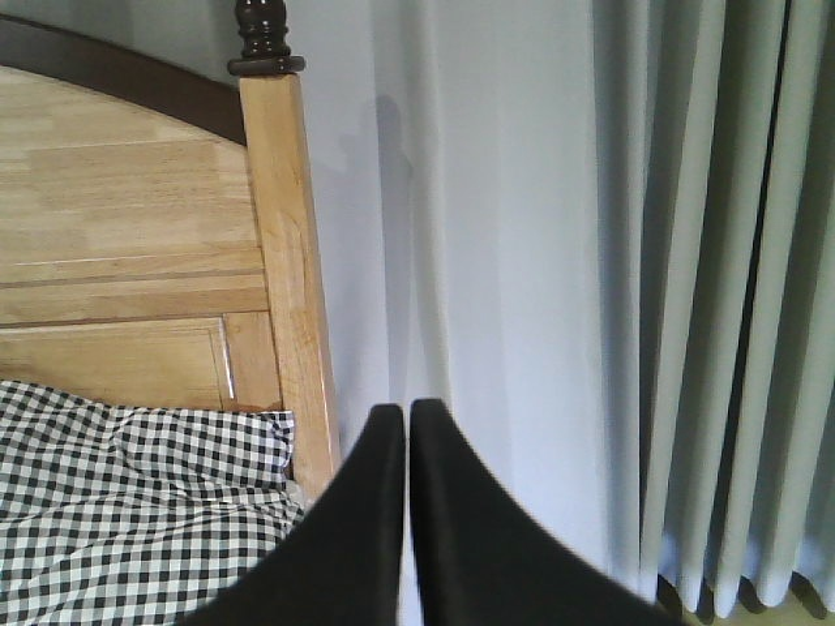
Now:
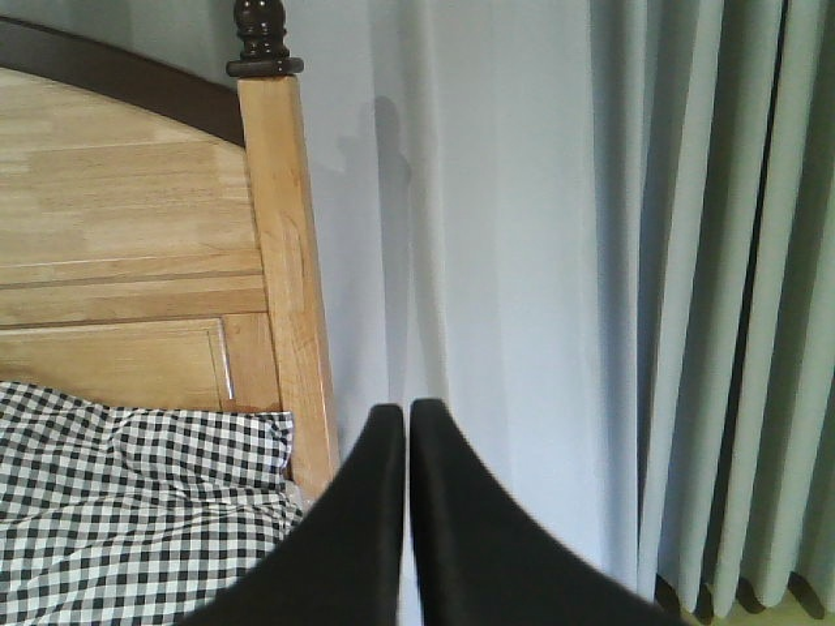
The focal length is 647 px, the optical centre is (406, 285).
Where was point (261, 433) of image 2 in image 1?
[262, 432]
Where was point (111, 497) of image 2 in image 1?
[112, 496]
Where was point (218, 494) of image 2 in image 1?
[219, 494]
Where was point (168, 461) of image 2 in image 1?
[170, 460]
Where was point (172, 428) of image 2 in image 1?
[173, 427]
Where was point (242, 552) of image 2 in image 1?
[243, 551]
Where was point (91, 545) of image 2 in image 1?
[92, 545]
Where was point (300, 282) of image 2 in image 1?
[301, 281]
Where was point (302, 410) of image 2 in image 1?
[303, 409]
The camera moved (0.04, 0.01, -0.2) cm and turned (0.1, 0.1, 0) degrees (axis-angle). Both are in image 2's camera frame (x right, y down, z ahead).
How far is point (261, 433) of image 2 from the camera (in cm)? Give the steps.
Match in image 1: (262, 432)
Lens distortion: small
Corrected for the turn = (262, 432) rotated by (-0.1, -0.1, 0) degrees = (261, 433)
Shift in x = 261 - 261 = 0 px, too small to triangulate
Depth by eye ≈ 88.6 cm
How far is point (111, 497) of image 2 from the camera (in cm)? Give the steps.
Match in image 1: (112, 496)
Lens distortion: small
Corrected for the turn = (112, 496) rotated by (-0.1, -0.1, 0) degrees = (110, 497)
Shift in x = 110 - 111 = -1 px, too small to triangulate
Depth by eye ≈ 78.4 cm
